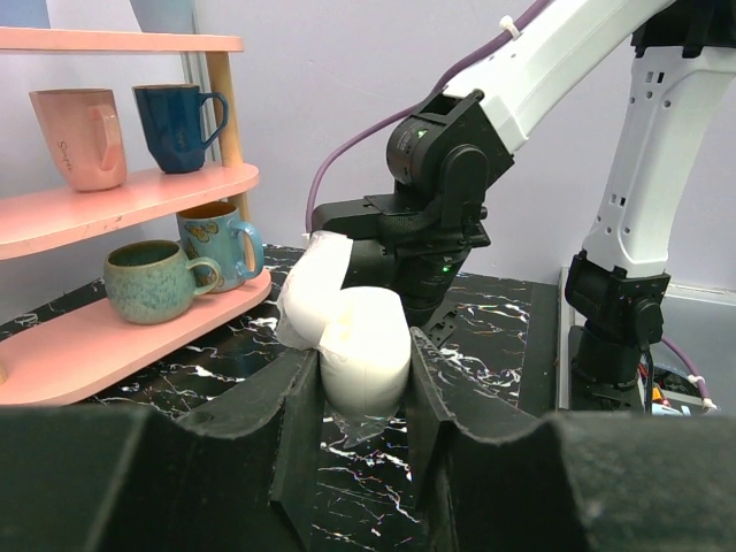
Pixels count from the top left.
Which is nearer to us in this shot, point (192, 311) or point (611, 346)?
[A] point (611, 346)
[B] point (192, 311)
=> [A] point (611, 346)
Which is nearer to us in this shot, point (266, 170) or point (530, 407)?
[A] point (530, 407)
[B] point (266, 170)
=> [A] point (530, 407)
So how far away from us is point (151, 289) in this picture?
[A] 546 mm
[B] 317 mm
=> [A] 546 mm
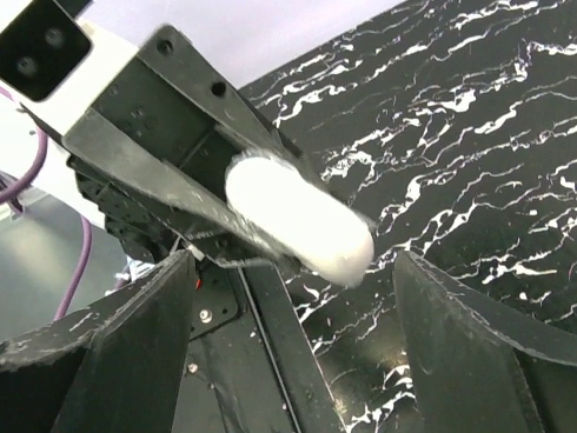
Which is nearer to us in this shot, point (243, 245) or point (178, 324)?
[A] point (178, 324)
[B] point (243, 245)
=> [A] point (178, 324)
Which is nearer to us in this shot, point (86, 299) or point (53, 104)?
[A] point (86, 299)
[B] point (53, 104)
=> [B] point (53, 104)
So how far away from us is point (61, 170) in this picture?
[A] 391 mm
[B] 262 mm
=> [A] 391 mm
